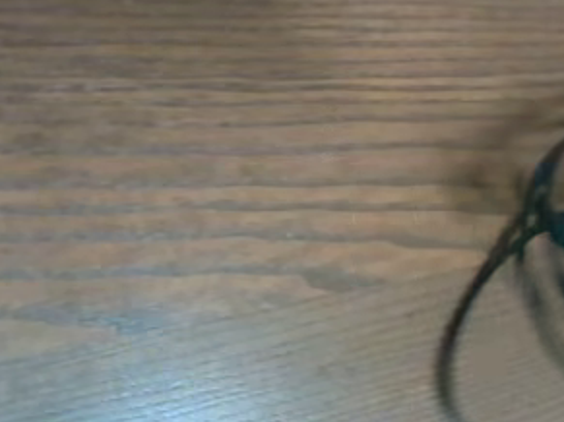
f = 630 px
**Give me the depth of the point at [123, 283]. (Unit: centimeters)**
The point at [123, 283] sits about 25.4 cm away.

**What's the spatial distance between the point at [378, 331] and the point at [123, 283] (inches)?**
Close to 4.5 in.

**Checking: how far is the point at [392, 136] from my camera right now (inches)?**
Its depth is about 11.4 in.

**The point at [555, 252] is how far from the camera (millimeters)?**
It's roughly 313 mm from the lens.

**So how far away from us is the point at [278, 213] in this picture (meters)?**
Approximately 0.272 m.

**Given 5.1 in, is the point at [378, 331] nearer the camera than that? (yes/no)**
No

